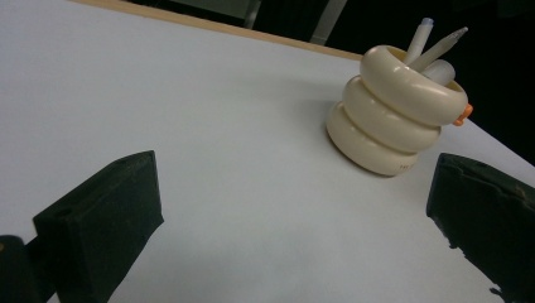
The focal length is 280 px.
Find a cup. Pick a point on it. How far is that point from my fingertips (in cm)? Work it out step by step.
Where the fingertips would meet: at (290, 169), depth ≈ 11.4 cm
Cup: at (395, 119), depth ≈ 23.7 cm
Ahead = object depth - fingertip depth = 23.7 - 11.4 = 12.3 cm
Right of the fingertips ≈ 10.1 cm
Down from the fingertips ≈ -3.6 cm
Distance = sqrt(ahead^2 + right^2 + down^2) = sqrt(12.3^2 + 10.1^2 + (-3.6)^2) = 16.3 cm
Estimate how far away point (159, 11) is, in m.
0.413
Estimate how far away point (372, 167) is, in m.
0.264
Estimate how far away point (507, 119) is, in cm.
79.0
